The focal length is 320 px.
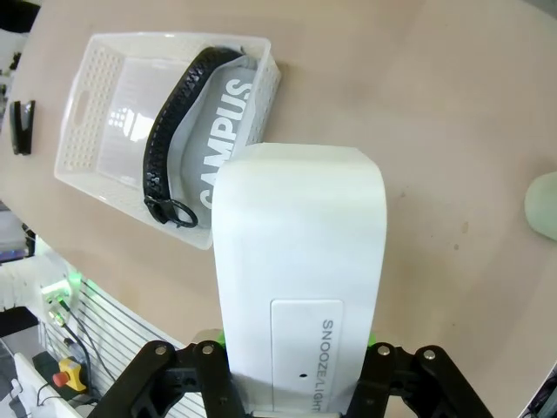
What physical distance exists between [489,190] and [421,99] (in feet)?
0.395

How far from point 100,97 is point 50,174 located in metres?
0.215

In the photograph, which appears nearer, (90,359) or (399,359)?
(399,359)

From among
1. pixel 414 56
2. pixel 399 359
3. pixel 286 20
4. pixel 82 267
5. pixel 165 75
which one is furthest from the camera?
pixel 82 267

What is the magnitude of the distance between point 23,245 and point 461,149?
2.610 metres

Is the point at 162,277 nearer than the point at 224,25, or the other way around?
the point at 224,25

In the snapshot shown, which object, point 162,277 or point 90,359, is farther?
point 90,359

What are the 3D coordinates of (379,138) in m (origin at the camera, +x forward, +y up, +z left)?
(0.312, 0.082, -0.106)

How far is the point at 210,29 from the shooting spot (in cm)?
36.1

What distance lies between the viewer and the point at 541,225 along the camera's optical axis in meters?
0.248

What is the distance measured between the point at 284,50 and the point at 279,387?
1.149ft

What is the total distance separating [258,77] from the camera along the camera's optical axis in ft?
0.892

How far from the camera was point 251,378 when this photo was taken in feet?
0.302

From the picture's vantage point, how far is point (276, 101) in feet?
1.126

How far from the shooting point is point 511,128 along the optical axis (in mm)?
266

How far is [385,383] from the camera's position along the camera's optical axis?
83 millimetres

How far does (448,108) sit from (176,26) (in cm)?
37.5

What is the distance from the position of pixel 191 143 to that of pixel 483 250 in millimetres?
329

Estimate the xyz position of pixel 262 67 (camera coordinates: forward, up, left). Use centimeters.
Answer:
(27.0, 13.9, 1.6)

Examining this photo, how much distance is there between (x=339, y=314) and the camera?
0.083 m

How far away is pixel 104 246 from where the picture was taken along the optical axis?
0.442 m

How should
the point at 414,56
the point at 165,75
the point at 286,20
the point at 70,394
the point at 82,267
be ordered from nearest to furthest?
the point at 414,56 < the point at 286,20 < the point at 165,75 < the point at 82,267 < the point at 70,394

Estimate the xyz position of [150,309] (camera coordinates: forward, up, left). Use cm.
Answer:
(42.1, -13.6, 18.8)
